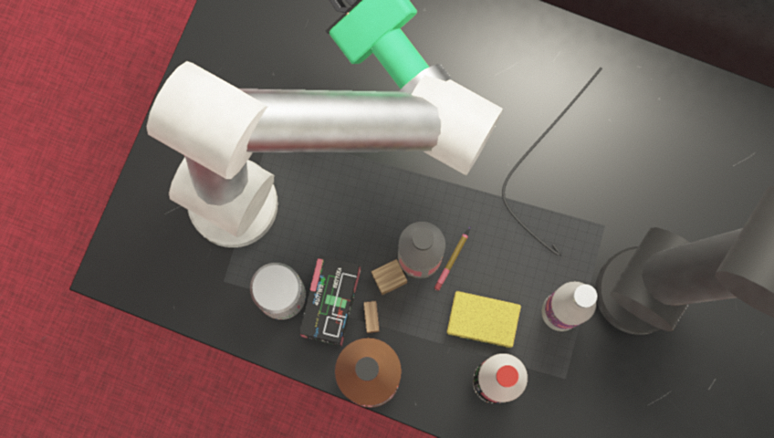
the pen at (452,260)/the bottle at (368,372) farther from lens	pen
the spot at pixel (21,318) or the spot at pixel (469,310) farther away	spot at pixel (21,318)
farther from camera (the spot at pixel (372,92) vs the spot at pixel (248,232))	spot at pixel (248,232)
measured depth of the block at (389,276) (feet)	6.0
